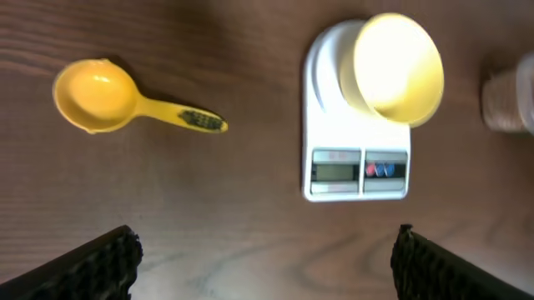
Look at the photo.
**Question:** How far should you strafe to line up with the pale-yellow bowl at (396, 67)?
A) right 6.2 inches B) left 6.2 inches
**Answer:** A

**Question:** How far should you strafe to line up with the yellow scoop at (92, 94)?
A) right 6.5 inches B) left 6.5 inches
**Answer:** B

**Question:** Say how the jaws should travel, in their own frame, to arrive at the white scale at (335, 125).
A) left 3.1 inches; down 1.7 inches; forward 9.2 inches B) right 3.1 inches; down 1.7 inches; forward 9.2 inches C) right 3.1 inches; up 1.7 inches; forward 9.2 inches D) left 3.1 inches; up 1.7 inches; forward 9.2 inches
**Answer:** B

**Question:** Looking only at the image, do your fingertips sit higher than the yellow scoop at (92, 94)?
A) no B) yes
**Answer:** A

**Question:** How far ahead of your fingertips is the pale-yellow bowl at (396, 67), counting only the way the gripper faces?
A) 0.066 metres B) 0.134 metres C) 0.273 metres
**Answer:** C

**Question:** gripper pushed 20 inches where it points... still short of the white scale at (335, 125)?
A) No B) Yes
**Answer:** A

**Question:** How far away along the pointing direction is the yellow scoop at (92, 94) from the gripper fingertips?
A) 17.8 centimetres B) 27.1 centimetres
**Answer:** A

